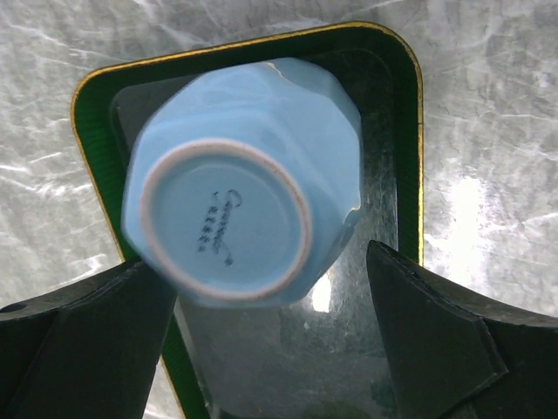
- For the dark tray located at [307, 358] to reach the mug located at [242, 201], which vertical direction in the image does it need to move?
- Up.
- is the dark tray located at [307, 358] left of your jaws? (Y/N)
- N.
- Does sliding the dark tray located at [307, 358] across to the mug located at [242, 201] bring it closer to the camera or take it farther from the camera?
- Closer.
